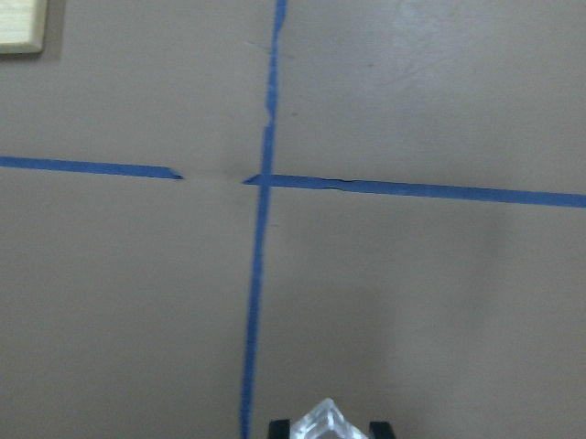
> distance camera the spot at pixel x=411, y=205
337 mm.
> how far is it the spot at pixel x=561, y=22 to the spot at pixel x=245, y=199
287 mm.
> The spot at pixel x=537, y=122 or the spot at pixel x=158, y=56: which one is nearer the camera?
The spot at pixel x=537, y=122.
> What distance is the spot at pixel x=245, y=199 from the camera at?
358 mm.
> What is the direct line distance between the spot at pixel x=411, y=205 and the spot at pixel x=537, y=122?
115 mm.
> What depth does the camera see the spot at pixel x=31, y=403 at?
375 mm.
